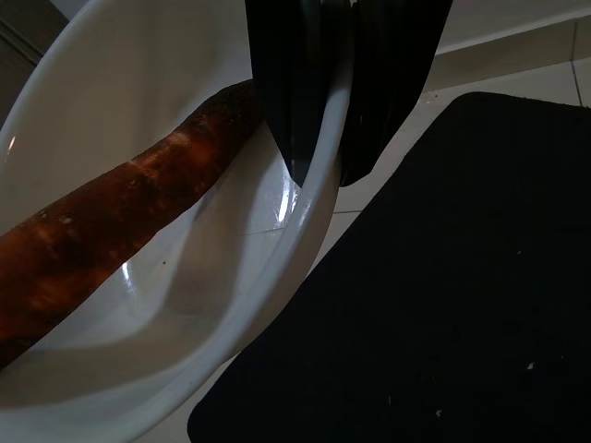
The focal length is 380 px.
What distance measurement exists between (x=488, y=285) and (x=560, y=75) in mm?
758

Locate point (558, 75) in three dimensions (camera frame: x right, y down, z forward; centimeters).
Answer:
(59.9, -32.4, 85.2)

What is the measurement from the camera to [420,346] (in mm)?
349

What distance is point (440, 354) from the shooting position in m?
0.337

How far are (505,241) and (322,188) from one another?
36.2cm

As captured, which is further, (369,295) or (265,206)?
(369,295)

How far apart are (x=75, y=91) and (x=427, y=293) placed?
33.5cm

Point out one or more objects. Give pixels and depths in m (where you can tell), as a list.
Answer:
- carrot (121, 204)
- white bowl (278, 277): 0.068 m

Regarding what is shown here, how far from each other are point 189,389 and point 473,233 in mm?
373

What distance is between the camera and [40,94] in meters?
0.159

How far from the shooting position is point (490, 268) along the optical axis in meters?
0.358

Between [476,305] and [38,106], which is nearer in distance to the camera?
[38,106]

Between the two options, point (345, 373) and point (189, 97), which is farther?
point (345, 373)

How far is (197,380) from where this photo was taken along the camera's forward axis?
0.233 ft

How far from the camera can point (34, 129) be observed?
0.161 metres

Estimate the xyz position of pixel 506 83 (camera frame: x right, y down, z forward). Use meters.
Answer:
(0.504, -0.320, 0.892)

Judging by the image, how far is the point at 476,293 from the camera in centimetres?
35.2

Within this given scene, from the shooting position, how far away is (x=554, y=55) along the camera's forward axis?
0.860 m
